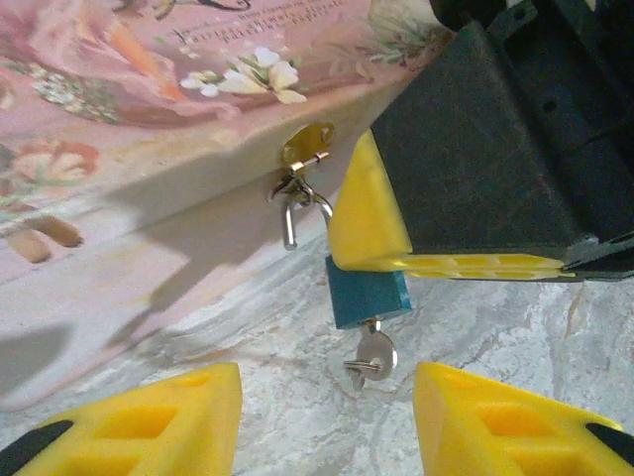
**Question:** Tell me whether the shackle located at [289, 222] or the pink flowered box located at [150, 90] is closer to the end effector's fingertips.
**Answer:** Closer one's the shackle.

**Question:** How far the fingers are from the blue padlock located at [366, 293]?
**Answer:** 3.3 cm away.

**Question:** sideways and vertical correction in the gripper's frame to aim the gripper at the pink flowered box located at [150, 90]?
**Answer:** Move the gripper 5.2 cm left and 6.2 cm up.

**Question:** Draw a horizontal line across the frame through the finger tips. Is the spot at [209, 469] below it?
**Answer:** Yes.

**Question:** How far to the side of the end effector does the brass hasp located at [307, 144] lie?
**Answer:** It comes to 0.7 cm left.

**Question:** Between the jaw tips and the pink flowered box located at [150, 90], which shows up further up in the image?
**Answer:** In the image, the pink flowered box located at [150, 90] appears further up.

